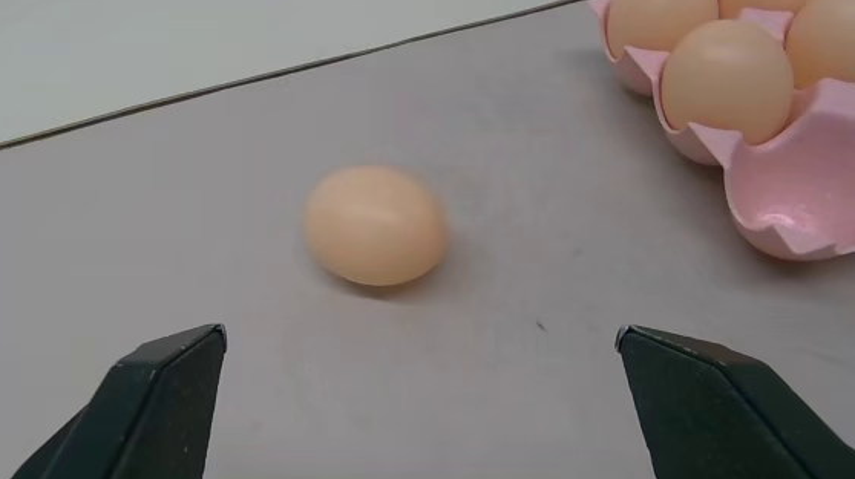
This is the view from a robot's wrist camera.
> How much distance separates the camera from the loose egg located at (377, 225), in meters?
0.18 meters
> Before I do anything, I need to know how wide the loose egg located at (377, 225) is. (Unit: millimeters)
46 millimeters
